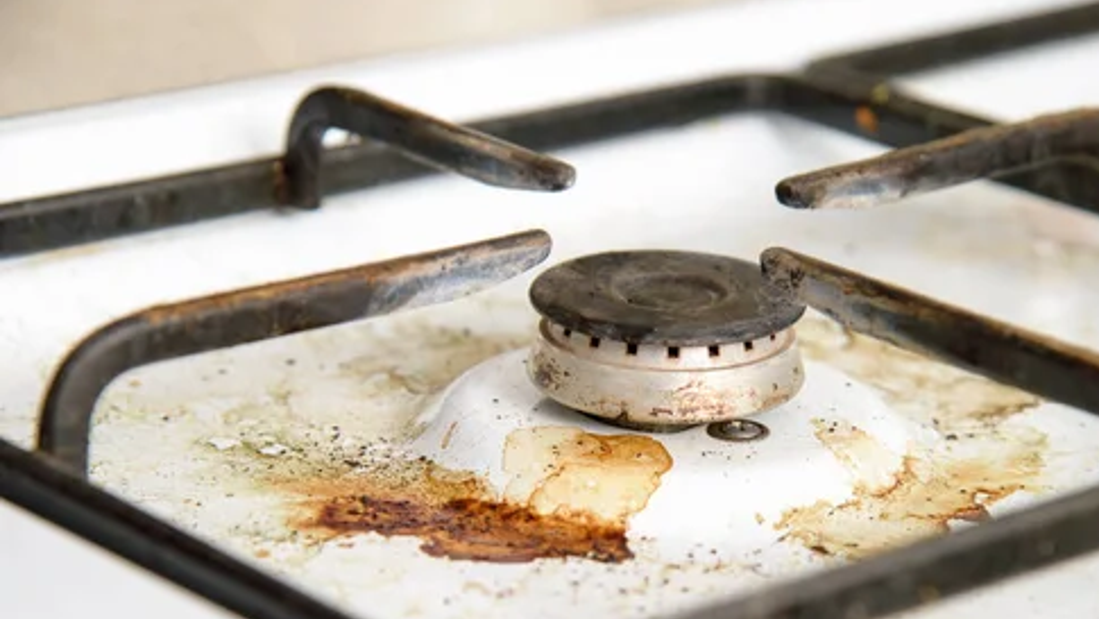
The range from the camera to the gas burner at (665,338) is 0.652 m.
The distance separating the gas burner at (665,338) and the black burner cap at (662,298) is roughly 0.025 m.
The camera sees the black burner cap at (662,298) at a depth of 0.675 m.
The Euclidean distance from the spot at pixel (588,613) to the grate bar at (266,323) measures 0.089 m.
Seen from the camera, the grate bar at (266,323) lies at a depth of 0.636 m.
The scene depth at the spot at pixel (588,613) is 0.606 m.
The spot at pixel (1029,250) appears at a camera distance of 0.825 m.
